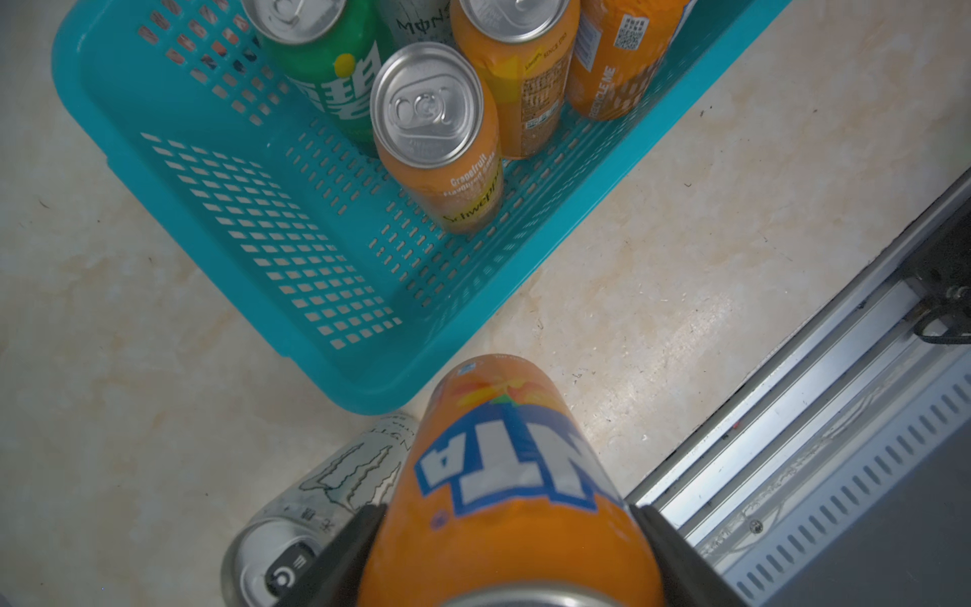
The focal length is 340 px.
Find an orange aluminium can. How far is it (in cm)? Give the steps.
Location: (433, 106)
Edge pixels: (377, 148), (497, 129)
Span in pixels = sqrt((497 - 377)**2 + (148 - 129)**2) = 121 px
Actual span ~ 5.9 cm
Distance from the camera = focal length * actual span / span in pixels = 340 * 5.9 / 121 = 16.6 cm
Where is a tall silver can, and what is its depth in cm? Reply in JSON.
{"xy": [274, 549], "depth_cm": 14.7}
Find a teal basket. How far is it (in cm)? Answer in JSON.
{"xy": [365, 294], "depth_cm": 25.4}
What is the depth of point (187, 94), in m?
0.221
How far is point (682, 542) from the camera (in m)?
0.076
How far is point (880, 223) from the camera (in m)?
0.262
